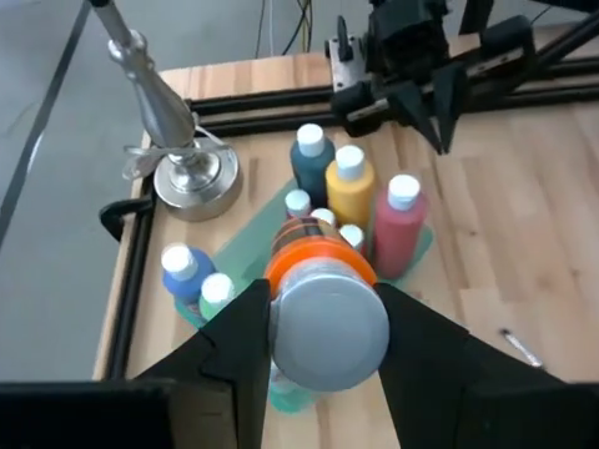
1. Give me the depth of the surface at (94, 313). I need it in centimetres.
The surface at (94, 313) sits about 143 centimeters away.
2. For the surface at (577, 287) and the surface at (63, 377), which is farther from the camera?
The more distant is the surface at (63, 377).
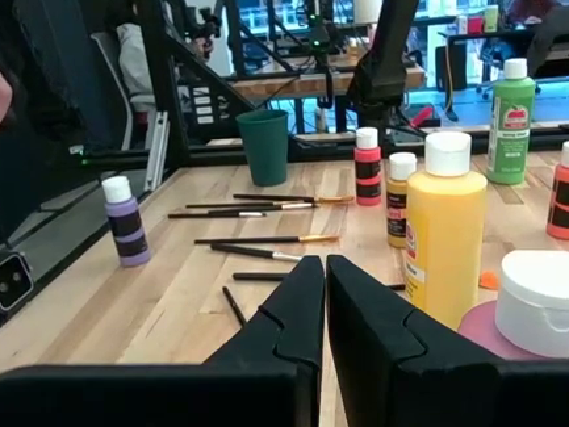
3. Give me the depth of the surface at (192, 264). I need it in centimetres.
The surface at (192, 264) sits about 48 centimeters away.
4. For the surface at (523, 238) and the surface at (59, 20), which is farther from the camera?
The more distant is the surface at (59, 20).
